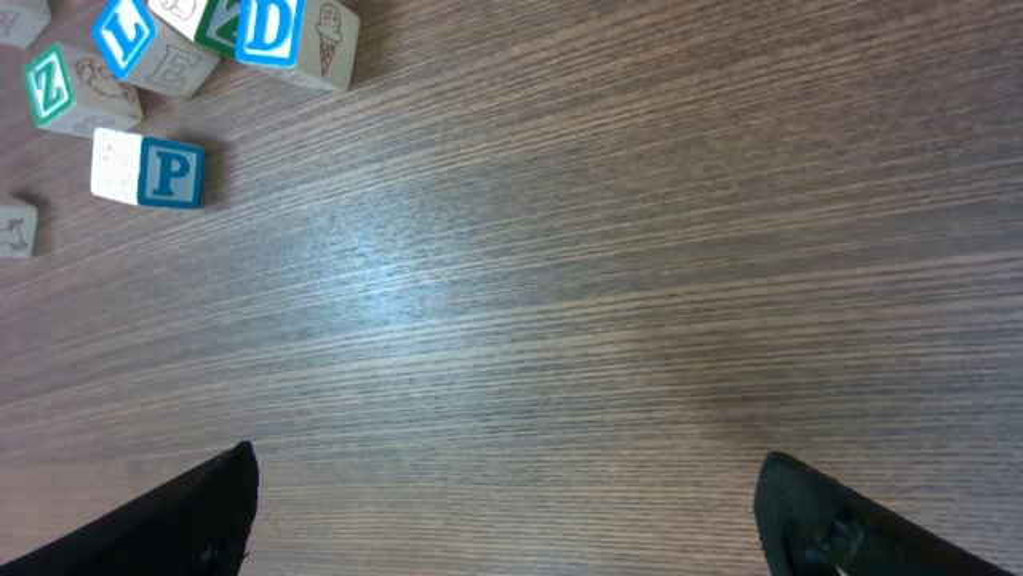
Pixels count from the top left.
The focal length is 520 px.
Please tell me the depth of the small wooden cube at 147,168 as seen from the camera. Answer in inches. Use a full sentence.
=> In camera coordinates, the small wooden cube at 147,168 has a depth of 8.6 inches.
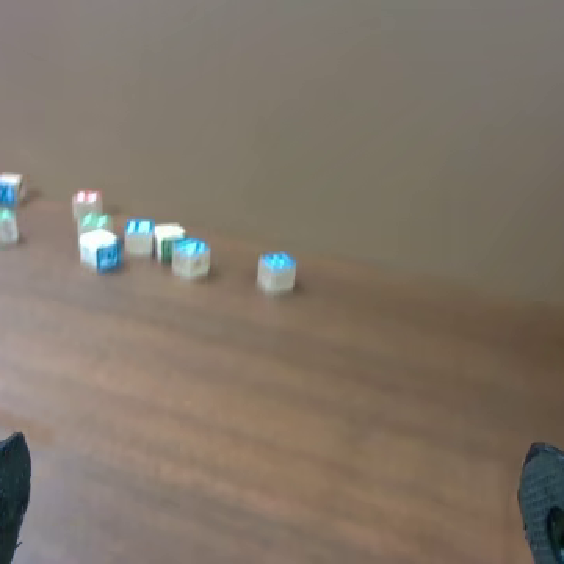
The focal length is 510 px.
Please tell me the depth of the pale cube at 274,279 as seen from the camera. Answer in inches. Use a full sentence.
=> In camera coordinates, the pale cube at 274,279 has a depth of 21.1 inches.
